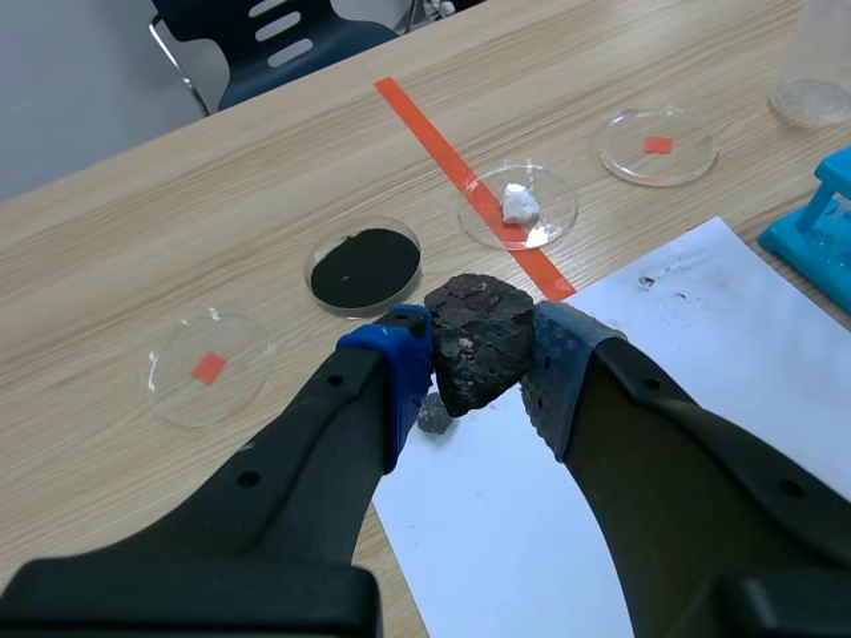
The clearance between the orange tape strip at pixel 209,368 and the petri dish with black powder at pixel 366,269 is 7.5 cm.
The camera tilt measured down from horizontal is 55 degrees.
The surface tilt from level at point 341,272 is 2 degrees.
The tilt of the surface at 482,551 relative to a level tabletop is 0 degrees.
